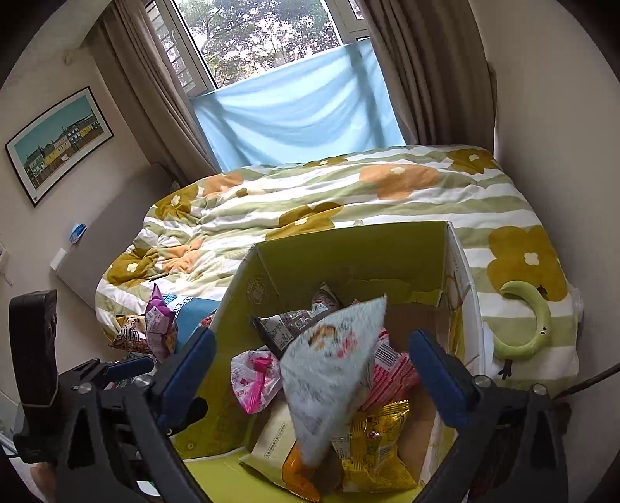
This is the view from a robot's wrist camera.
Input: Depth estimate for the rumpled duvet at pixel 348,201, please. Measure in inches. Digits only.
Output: 31.5
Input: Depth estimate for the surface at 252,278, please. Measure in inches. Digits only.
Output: 11.6
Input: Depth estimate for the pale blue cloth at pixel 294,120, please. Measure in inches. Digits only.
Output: 48.6
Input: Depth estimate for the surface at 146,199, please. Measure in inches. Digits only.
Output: 49.8
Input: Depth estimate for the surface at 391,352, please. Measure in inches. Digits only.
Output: 7.9
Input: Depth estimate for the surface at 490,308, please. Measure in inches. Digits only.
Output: 15.9
